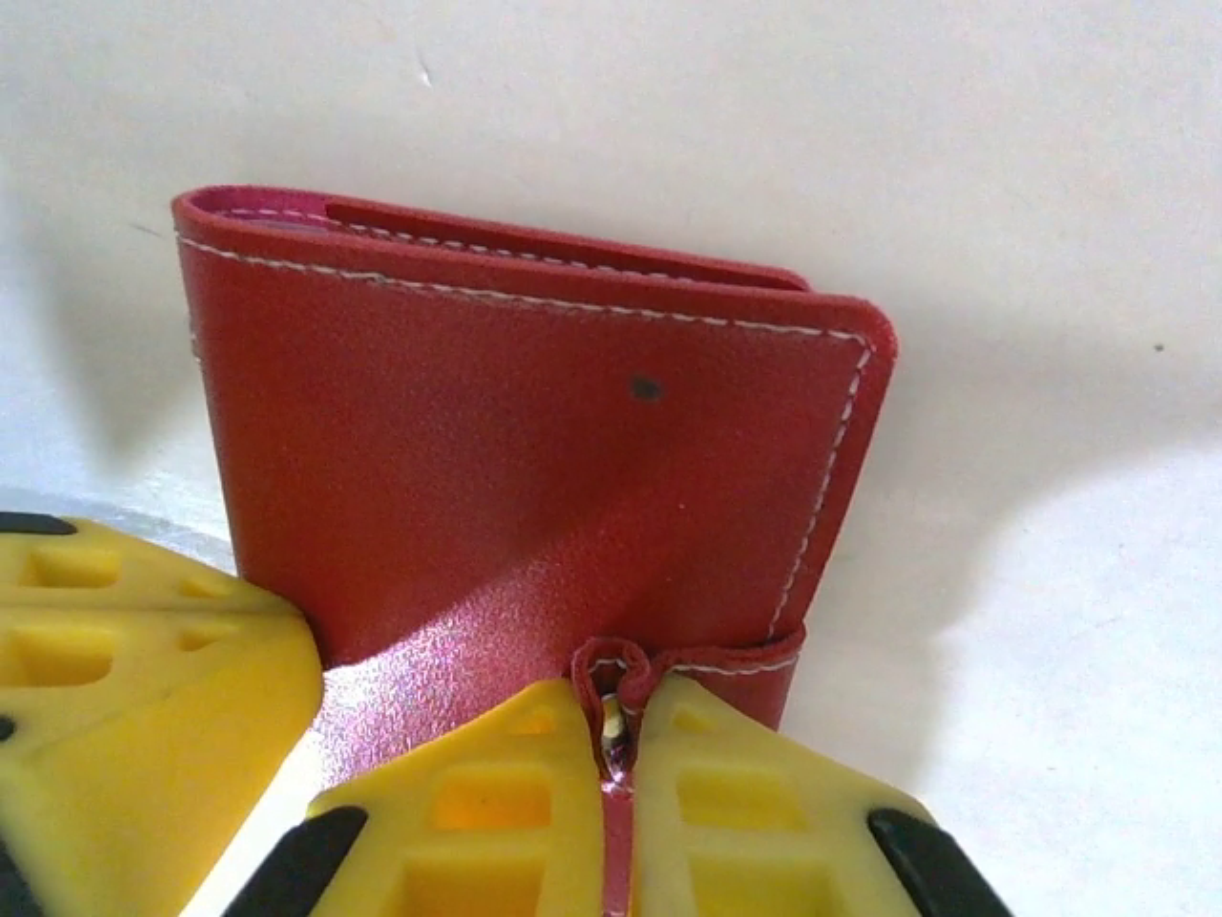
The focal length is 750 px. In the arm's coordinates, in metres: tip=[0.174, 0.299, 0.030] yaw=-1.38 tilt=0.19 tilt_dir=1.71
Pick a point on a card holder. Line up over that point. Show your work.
Card holder: pixel (516, 461)
Spot straight below the gripper: (641, 637)
Offset right in the image ≈ -0.013 m
Offset up in the image ≈ 0.035 m
Image right, in the arm's axes = (cos(yaw), sin(yaw)) = (cos(-1.38), sin(-1.38)) = (0.190, -0.982)
Image up, in the arm's axes = (-sin(yaw), cos(yaw)) = (0.982, 0.190)
Move = offset right * image right + offset up * image up = -0.013 * (0.190, -0.982) + 0.035 * (0.982, 0.190) = (0.032, 0.019) m
New position = tip + move = (0.174, 0.299) + (0.032, 0.019) = (0.206, 0.318) m
Length of the move = sqrt(0.032^2 + 0.019^2) = 0.037 m
Lined up before the move (within 0.02 m)? 0.037 >= 0.02, so no
